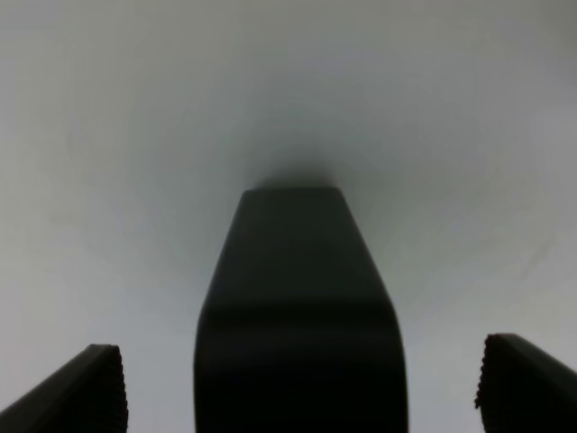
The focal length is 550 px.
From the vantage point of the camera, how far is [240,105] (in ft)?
0.574

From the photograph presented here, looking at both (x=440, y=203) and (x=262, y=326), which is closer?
(x=262, y=326)

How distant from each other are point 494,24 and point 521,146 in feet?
0.129

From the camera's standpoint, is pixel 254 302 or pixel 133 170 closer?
pixel 254 302

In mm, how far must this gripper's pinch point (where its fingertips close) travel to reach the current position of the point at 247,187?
74

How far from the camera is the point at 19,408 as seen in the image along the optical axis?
89mm

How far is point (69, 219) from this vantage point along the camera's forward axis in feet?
0.607

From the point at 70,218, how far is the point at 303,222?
0.092 meters

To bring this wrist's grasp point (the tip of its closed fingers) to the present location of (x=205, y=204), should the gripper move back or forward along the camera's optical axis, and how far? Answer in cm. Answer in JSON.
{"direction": "forward", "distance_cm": 6.0}

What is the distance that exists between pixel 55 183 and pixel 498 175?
14.6 cm

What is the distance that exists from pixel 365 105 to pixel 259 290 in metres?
0.097

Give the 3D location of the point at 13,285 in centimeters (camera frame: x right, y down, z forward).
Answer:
(-9.7, 2.2, 19.1)

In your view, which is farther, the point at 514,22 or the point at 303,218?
the point at 514,22

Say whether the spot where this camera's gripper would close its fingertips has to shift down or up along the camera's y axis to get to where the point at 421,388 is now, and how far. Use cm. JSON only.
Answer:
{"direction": "down", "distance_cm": 3.2}

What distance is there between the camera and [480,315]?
0.196 m

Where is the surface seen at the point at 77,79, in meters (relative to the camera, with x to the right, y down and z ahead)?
(-0.067, -0.044, 0.172)

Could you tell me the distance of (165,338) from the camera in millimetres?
198

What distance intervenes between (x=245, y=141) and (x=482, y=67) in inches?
3.08

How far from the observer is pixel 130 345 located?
198 mm

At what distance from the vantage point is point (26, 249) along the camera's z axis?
0.616 ft

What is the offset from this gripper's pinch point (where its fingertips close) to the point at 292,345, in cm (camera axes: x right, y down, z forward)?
(-0.3, -1.0, -3.5)

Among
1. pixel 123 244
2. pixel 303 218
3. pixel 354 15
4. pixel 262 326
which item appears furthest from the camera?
pixel 123 244

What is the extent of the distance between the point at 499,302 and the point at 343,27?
0.109 m

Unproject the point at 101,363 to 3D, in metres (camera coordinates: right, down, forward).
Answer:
(-0.036, 0.027, 0.105)

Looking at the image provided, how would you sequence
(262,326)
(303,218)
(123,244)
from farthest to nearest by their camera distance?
1. (123,244)
2. (303,218)
3. (262,326)

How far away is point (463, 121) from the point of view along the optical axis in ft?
0.581

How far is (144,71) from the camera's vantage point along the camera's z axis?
17.2 cm
